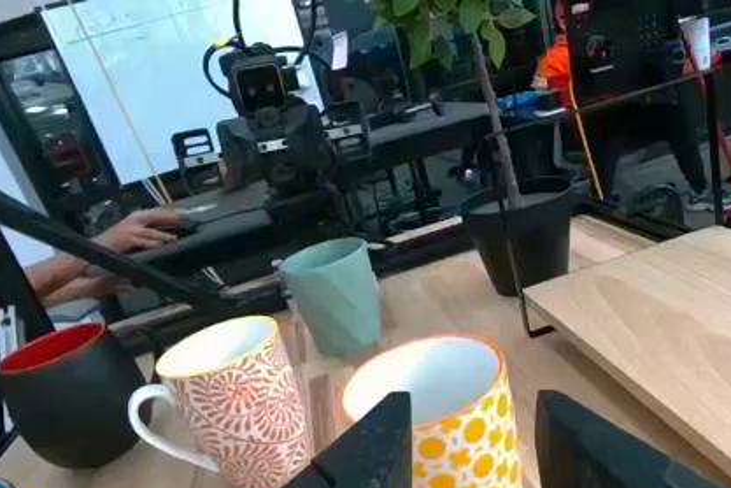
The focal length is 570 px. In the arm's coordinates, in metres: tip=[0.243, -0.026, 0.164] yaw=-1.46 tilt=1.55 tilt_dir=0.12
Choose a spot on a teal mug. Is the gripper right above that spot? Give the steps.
Teal mug: at (330, 279)
Where the gripper would land: below the picture
Offset right in the picture ≈ -0.123 m
Offset up in the picture ≈ 0.419 m
Picture right, in the arm's axes = (cos(yaw), sin(yaw)) = (cos(-1.46), sin(-1.46)) = (0.111, -0.994)
Picture up, in the arm's axes = (-sin(yaw), cos(yaw)) = (0.994, 0.111)
Move = offset right · picture right + offset up · picture up = -0.123 · (0.111, -0.994) + 0.419 · (0.994, 0.111) = (0.403, 0.169) m
Goal = tip + move = (0.243, -0.026) + (0.403, 0.169) = (0.646, 0.143) m
Length of the move = √(0.403² + 0.169²) = 0.437 m
Lined up (within 0.02 m)? 0.437 ≥ 0.02, so no
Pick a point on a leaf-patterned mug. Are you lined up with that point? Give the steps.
Leaf-patterned mug: at (225, 371)
Where the gripper would land: below the picture
Offset right in the picture ≈ -0.159 m
Offset up in the picture ≈ 0.226 m
Picture right, in the arm's axes = (cos(yaw), sin(yaw)) = (cos(-1.46), sin(-1.46)) = (0.111, -0.994)
Picture up, in the arm's axes = (-sin(yaw), cos(yaw)) = (0.994, 0.111)
Move = offset right · picture right + offset up · picture up = -0.159 · (0.111, -0.994) + 0.226 · (0.994, 0.111) = (0.207, 0.183) m
Goal = tip + move = (0.243, -0.026) + (0.207, 0.183) = (0.450, 0.157) m
Length of the move = √(0.207² + 0.183²) = 0.276 m
Lined up (within 0.02 m)? 0.276 ≥ 0.02, so no
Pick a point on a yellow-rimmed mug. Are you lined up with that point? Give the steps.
Yellow-rimmed mug: at (446, 369)
Where the gripper would land: below the picture
Offset right in the picture ≈ -0.018 m
Offset up in the picture ≈ 0.174 m
Picture right, in the arm's axes = (cos(yaw), sin(yaw)) = (cos(-1.46), sin(-1.46)) = (0.111, -0.994)
Picture up, in the arm's axes = (-sin(yaw), cos(yaw)) = (0.994, 0.111)
Move = offset right · picture right + offset up · picture up = -0.018 · (0.111, -0.994) + 0.174 · (0.994, 0.111) = (0.171, 0.037) m
Goal = tip + move = (0.243, -0.026) + (0.171, 0.037) = (0.414, 0.011) m
Length of the move = √(0.171² + 0.037²) = 0.175 m
Lined up (within 0.02 m)? 0.175 ≥ 0.02, so no
